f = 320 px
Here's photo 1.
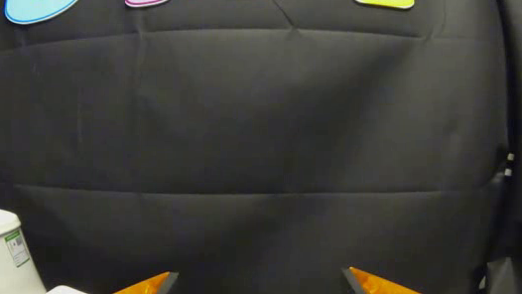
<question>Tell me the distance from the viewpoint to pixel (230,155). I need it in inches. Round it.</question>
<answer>26</answer>
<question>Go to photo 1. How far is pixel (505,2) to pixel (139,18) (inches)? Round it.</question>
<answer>36</answer>
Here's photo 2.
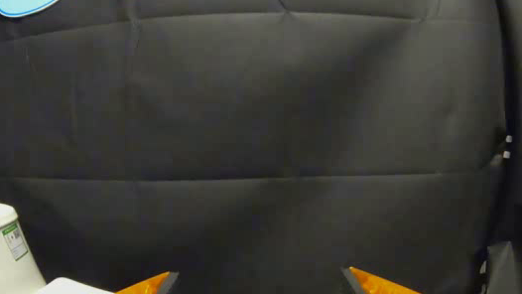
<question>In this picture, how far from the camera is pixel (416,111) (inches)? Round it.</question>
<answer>26</answer>
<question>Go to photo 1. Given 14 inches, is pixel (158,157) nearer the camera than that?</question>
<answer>Nope.</answer>
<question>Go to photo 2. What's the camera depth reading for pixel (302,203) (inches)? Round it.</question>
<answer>27</answer>
